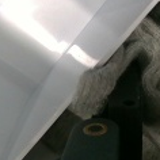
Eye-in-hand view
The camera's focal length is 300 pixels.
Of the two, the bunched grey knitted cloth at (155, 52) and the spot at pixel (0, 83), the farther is the spot at pixel (0, 83).
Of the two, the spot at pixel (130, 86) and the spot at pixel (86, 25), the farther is the spot at pixel (86, 25).
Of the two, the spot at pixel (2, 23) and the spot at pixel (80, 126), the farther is the spot at pixel (2, 23).
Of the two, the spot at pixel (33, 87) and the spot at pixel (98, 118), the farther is the spot at pixel (33, 87).
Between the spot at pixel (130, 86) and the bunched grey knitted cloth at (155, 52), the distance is 1.5 centimeters.
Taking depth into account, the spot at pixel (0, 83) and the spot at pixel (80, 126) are 7.4 centimeters apart.
